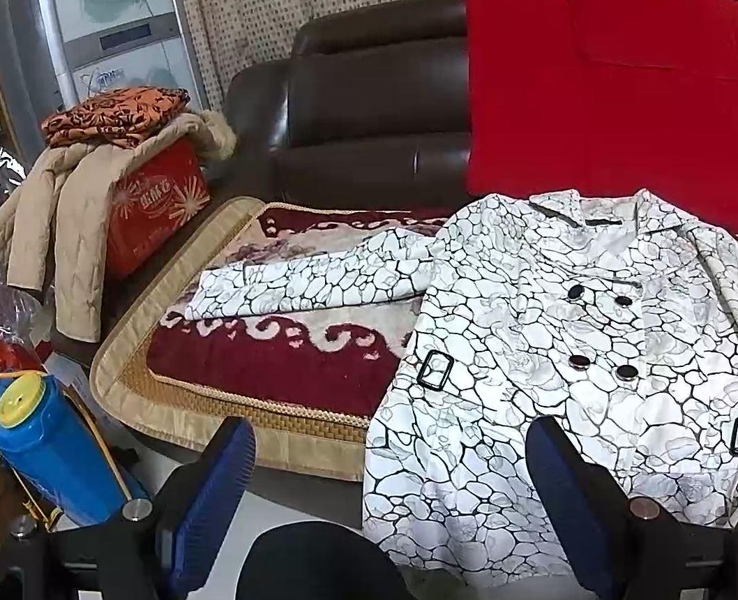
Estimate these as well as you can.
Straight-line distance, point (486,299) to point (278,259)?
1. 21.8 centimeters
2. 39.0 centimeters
2.

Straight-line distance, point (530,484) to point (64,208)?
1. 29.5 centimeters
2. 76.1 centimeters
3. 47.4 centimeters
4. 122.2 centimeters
2.

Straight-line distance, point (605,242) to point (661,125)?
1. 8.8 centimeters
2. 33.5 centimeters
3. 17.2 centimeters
2.

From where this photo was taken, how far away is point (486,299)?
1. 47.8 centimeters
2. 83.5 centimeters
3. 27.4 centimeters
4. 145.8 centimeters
1.

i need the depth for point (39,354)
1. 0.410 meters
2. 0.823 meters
2.

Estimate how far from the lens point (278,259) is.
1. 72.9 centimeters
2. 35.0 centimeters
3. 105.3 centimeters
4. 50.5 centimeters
1.

